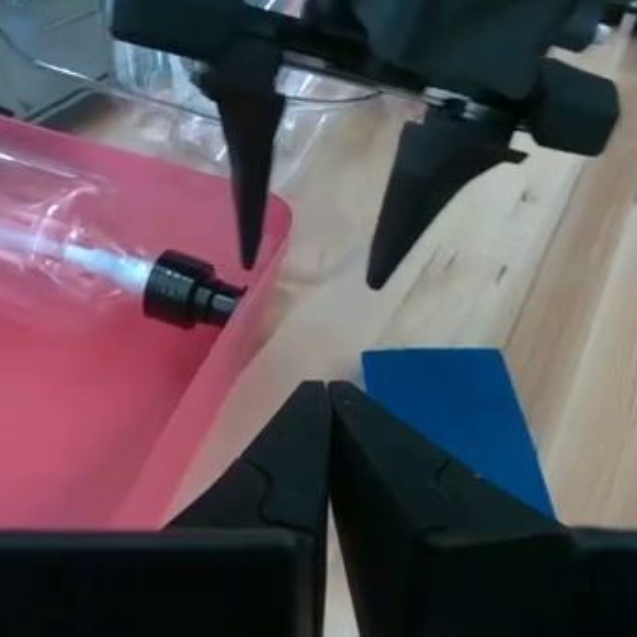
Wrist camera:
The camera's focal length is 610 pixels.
How wide does the hand have to open to take the black pump cap at (189, 298)? I need it in cm.
Answer:
3.6 cm wide.
Could you estimate how far the black pump cap at (189, 298) is from the camera? I need it in cm.
Answer:
Maybe 23.8 cm.
